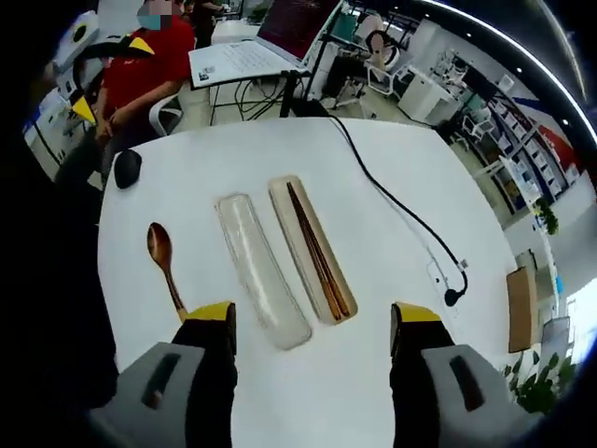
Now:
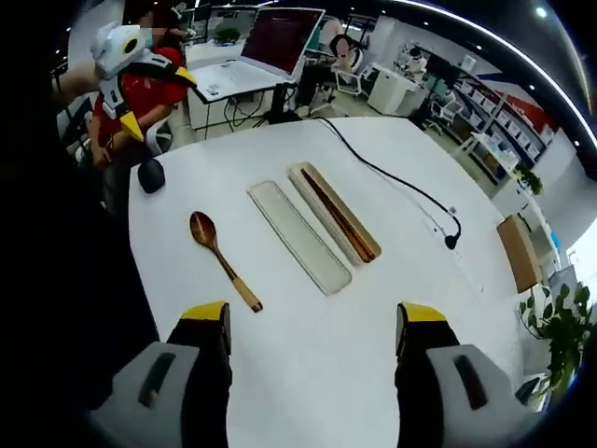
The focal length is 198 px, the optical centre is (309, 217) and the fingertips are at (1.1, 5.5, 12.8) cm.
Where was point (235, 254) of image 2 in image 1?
[185, 282]
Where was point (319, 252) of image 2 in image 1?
[281, 297]
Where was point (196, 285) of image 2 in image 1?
[145, 305]
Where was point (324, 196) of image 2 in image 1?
[304, 226]
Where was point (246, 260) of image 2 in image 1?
[197, 290]
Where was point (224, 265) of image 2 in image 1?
[172, 291]
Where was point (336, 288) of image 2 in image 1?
[290, 345]
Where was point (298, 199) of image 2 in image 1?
[272, 224]
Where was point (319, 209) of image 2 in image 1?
[296, 243]
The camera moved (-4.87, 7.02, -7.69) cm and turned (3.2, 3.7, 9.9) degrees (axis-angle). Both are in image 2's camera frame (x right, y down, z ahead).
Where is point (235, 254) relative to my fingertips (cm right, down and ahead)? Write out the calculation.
In image 1: (185, 282)
Lens distortion: too large to triangulate
Estimated depth ~ 28.0 cm
Right of the camera ~ -11.2 cm
Down from the camera ~ 5.6 cm
Offset = (right, down, depth) - fingertips = (-11.2, 5.6, 28.0) - (1.1, 5.5, 12.8) = (-12.3, 0.1, 15.2) cm
Is that point where the fingertips would close? no
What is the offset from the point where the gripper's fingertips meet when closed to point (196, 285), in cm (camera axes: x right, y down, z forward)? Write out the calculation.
In image 1: (145, 305)
Lens distortion: too large to triangulate
Estimated depth ~ 23.7 cm
Right of the camera ~ -16.1 cm
Down from the camera ~ 9.6 cm
Offset = (right, down, depth) - fingertips = (-16.1, 9.6, 23.7) - (1.1, 5.5, 12.8) = (-17.2, 4.1, 10.9) cm
Is that point where the fingertips would close? no
